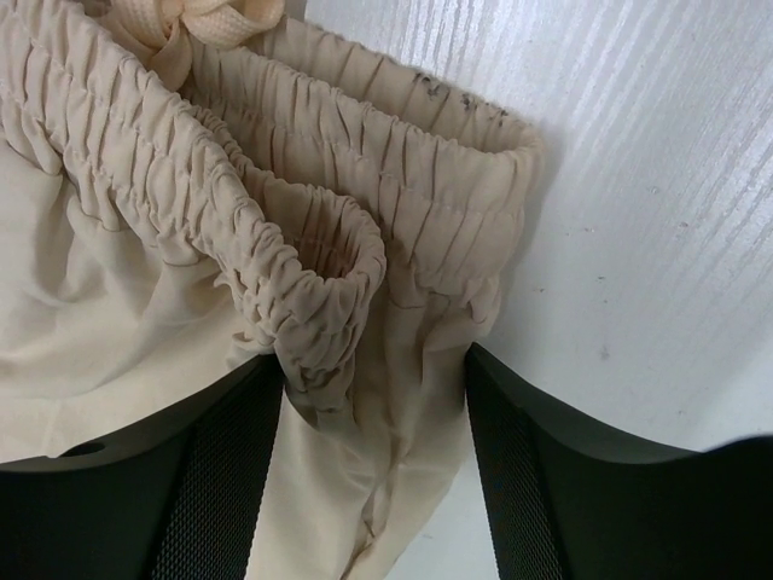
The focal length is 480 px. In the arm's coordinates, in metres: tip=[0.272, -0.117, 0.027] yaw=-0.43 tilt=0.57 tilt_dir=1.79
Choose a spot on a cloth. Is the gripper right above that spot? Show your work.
Cloth: pixel (312, 204)
Spot straight below the gripper: (372, 355)
Offset right in the image ≈ -0.010 m
Offset up in the image ≈ 0.049 m
Image right, in the arm's axes = (cos(yaw), sin(yaw)) = (cos(-0.43), sin(-0.43)) = (0.909, -0.417)
Image up, in the arm's axes = (-sin(yaw), cos(yaw)) = (0.417, 0.909)
Move = offset right × image right + offset up × image up = -0.010 × (0.909, -0.417) + 0.049 × (0.417, 0.909) = (0.011, 0.049) m
Target = tip + move = (0.272, -0.117) + (0.011, 0.049) = (0.283, -0.068) m
Distance to move = √(0.011² + 0.049²) = 0.050 m
Lined up (within 0.02 m)? 0.050 ≥ 0.02, so no
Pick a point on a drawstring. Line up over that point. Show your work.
Drawstring: pixel (151, 29)
Spot straight below the gripper: (372, 355)
Offset right in the image ≈ -0.057 m
Offset up in the image ≈ 0.093 m
Image right, in the arm's axes = (cos(yaw), sin(yaw)) = (cos(-0.43), sin(-0.43)) = (0.909, -0.417)
Image up, in the arm's axes = (-sin(yaw), cos(yaw)) = (0.417, 0.909)
Move = offset right × image right + offset up × image up = -0.057 × (0.909, -0.417) + 0.093 × (0.417, 0.909) = (-0.013, 0.108) m
Target = tip + move = (0.272, -0.117) + (-0.013, 0.108) = (0.259, -0.009) m
Distance to move = √((-0.013)² + 0.108²) = 0.109 m
Already lined up (within 0.02 m)? 0.109 ≥ 0.02, so no
